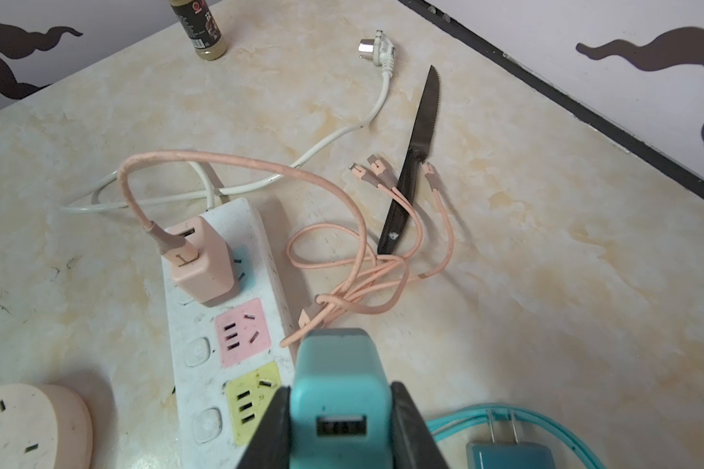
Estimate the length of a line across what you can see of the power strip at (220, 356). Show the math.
Actual size ~ 7.8 cm
Opposite edges: (173, 361), (289, 350)
Size in the image = sqrt((289 - 173)**2 + (361 - 350)**2) = 117 px
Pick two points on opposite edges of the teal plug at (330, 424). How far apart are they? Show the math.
Actual size ~ 2.5 cm
Opposite edges: (290, 424), (390, 424)
Size in the image = 390 - 290 = 100 px
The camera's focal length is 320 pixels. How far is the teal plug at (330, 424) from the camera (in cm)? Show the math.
Depth = focal length * actual size / size in the image = 320 * 2.5 / 100 = 8.0 cm
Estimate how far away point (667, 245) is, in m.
0.238
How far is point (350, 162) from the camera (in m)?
0.310
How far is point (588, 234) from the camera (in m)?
0.249
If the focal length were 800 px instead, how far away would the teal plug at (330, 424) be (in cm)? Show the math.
Depth = focal length * actual size / size in the image = 800 * 2.5 / 100 = 20.0 cm
